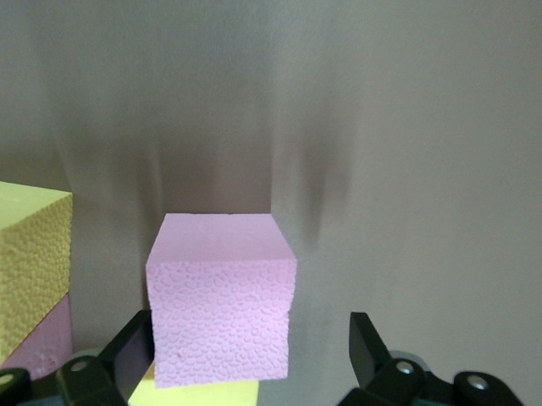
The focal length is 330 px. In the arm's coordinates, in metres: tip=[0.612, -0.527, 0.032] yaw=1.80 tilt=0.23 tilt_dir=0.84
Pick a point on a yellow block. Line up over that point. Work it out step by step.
Yellow block: pixel (35, 213)
Where the gripper would land: (253, 330)
Error right in the picture ~ -0.093 m
Error up in the picture ~ 0.065 m
Picture right, in the arm's axes = (cos(yaw), sin(yaw)) = (cos(1.80), sin(1.80)) = (-0.227, 0.974)
Picture up, in the arm's axes = (-sin(yaw), cos(yaw)) = (-0.974, -0.227)
Move = error right * picture right + error up * picture up = -0.093 * (-0.227, 0.974) + 0.065 * (-0.974, -0.227) = (-0.042, -0.105) m
Target = tip + move = (0.612, -0.527) + (-0.042, -0.105) = (0.570, -0.632) m
Distance to move = sqrt((-0.042)**2 + (-0.105)**2) = 0.113 m
Lined up to begin with (within 0.02 m)? 0.113 >= 0.02, so no
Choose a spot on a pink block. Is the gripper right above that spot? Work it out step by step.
Pink block: pixel (221, 270)
Where the gripper would land: (253, 330)
Error right in the picture ~ -0.012 m
Error up in the picture ~ 0.049 m
Picture right, in the arm's axes = (cos(yaw), sin(yaw)) = (cos(1.80), sin(1.80)) = (-0.227, 0.974)
Picture up, in the arm's axes = (-sin(yaw), cos(yaw)) = (-0.974, -0.227)
Move = error right * picture right + error up * picture up = -0.012 * (-0.227, 0.974) + 0.049 * (-0.974, -0.227) = (-0.045, -0.023) m
Target = tip + move = (0.612, -0.527) + (-0.045, -0.023) = (0.567, -0.550) m
Distance to move = sqrt((-0.045)**2 + (-0.023)**2) = 0.051 m
Lined up (within 0.02 m)? 0.051 >= 0.02, so no
